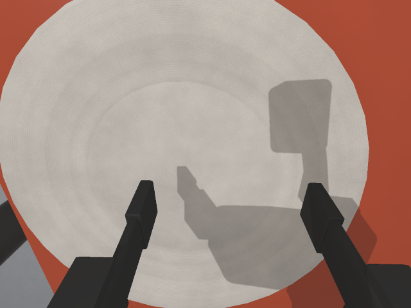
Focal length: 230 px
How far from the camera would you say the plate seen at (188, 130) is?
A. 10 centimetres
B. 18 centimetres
B
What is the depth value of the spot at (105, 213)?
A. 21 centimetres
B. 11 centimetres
A
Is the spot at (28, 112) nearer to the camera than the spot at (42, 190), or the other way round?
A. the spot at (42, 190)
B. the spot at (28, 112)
B
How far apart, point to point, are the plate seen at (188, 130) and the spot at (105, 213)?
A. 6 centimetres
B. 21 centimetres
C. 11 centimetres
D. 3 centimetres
C
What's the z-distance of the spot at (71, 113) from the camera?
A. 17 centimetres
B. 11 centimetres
A
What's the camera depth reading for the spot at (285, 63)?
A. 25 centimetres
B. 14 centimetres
B
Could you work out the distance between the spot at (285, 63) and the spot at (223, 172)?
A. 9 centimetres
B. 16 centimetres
A
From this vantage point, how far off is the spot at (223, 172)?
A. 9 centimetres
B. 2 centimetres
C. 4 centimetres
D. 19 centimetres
D
